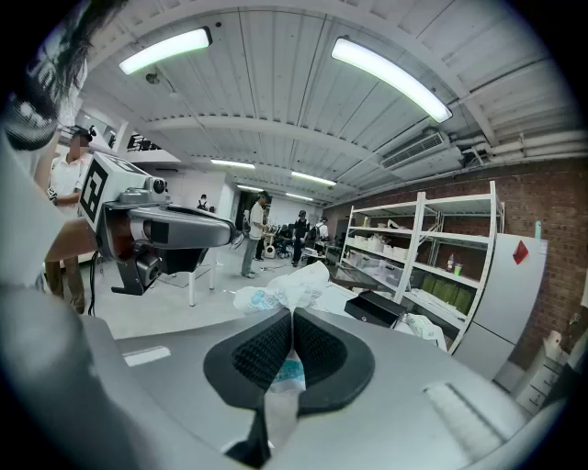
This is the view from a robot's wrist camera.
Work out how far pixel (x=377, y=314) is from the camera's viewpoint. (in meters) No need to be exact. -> 0.6
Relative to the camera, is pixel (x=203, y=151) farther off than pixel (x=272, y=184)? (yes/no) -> no
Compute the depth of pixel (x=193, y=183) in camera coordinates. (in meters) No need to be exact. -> 4.5
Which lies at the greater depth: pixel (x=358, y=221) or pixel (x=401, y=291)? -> pixel (x=358, y=221)
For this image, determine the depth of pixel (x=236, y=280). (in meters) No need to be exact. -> 2.4
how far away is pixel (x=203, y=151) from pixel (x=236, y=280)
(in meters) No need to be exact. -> 3.9
